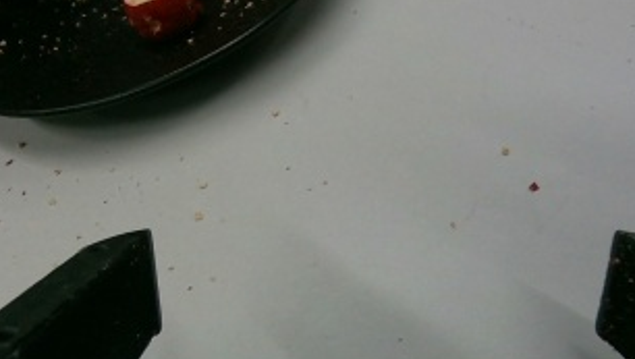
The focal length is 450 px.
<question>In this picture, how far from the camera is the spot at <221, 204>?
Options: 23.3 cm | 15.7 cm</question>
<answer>15.7 cm</answer>
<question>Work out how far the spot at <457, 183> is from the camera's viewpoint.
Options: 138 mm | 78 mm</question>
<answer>138 mm</answer>
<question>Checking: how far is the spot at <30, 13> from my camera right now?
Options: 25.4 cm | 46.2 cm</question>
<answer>25.4 cm</answer>
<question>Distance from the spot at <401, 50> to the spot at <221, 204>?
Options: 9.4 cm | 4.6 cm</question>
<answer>9.4 cm</answer>
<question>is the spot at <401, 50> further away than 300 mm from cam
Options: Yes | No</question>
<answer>No</answer>
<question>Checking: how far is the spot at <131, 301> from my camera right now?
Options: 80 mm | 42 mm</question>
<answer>80 mm</answer>
